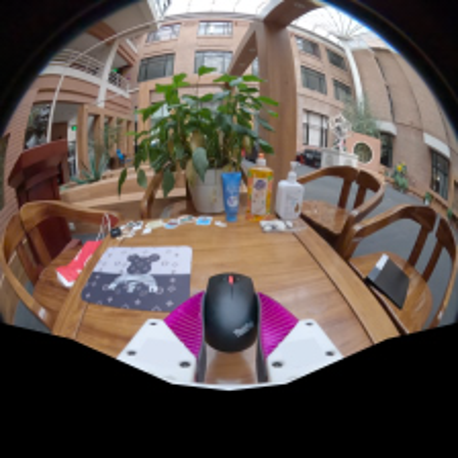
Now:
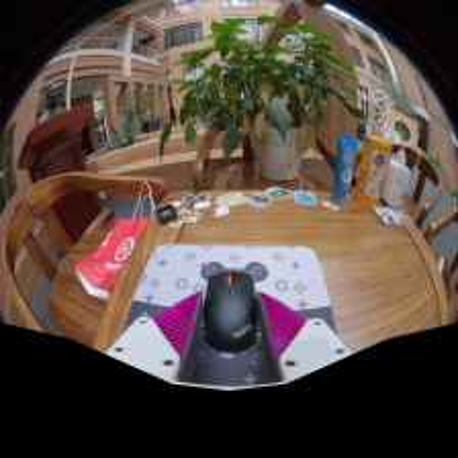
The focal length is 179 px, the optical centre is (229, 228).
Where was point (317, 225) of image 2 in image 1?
[202, 236]
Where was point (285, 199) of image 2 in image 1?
[188, 222]
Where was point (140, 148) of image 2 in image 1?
[104, 185]
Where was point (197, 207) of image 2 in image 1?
[133, 229]
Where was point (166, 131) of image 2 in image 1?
[124, 173]
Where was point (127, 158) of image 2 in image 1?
[93, 194]
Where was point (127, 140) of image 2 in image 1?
[94, 175]
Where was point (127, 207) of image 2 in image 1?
[91, 236]
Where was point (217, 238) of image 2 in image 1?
[140, 244]
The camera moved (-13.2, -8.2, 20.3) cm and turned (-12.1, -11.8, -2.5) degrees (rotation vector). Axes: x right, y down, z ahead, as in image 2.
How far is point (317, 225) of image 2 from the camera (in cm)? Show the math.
Same point in image 1: (202, 236)
Lens distortion: too large to triangulate
Depth by eye ≈ 30.2 cm
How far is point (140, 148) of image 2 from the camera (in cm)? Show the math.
Same point in image 1: (104, 185)
Lens distortion: too large to triangulate
Depth by eye ≈ 169.4 cm
